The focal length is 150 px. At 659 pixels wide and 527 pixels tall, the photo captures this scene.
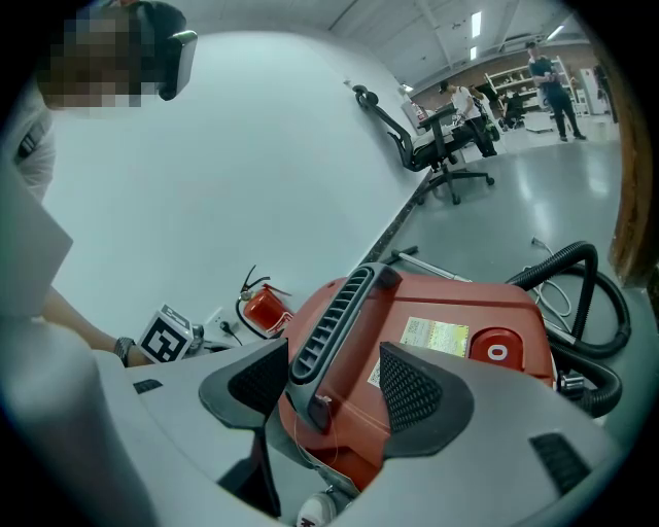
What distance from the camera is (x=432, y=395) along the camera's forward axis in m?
0.045

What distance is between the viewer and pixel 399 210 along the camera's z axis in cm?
117.9

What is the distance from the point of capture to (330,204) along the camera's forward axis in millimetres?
801

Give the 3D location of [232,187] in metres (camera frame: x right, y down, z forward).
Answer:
(-0.400, -0.314, 0.533)

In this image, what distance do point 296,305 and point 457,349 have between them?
2.221 feet

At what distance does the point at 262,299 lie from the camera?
1.629 feet

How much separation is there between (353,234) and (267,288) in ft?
1.887

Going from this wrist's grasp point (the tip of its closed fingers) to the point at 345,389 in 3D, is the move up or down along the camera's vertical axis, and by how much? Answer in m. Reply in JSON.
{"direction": "down", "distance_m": 0.043}

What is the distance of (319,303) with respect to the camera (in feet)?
0.680

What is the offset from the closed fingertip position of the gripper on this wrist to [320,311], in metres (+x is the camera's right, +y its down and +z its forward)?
(-0.006, 0.006, 0.087)

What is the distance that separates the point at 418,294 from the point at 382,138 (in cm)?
154.9

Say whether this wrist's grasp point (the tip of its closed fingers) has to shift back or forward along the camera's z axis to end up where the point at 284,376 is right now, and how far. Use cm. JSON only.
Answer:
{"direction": "back", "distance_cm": 2.2}

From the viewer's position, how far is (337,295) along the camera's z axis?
0.129 metres

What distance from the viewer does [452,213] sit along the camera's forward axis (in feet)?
2.964

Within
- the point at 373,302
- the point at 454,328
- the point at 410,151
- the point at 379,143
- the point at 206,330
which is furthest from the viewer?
the point at 379,143

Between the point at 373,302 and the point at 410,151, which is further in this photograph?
the point at 410,151

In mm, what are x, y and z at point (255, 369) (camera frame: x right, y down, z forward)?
(-35, 48, 60)

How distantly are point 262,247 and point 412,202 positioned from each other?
1368 millimetres

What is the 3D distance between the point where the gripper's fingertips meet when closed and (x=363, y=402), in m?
0.056

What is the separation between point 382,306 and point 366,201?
95.1 centimetres

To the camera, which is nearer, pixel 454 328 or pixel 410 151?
pixel 454 328

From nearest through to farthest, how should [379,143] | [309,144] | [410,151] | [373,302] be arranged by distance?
1. [373,302]
2. [309,144]
3. [410,151]
4. [379,143]

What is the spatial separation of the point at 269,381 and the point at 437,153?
1.413m

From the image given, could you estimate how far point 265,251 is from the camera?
2.034 ft

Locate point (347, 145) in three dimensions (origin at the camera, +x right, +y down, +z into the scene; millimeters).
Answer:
(110, -790, 879)

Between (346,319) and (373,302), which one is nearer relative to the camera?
(346,319)

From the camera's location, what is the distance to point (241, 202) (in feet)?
1.833
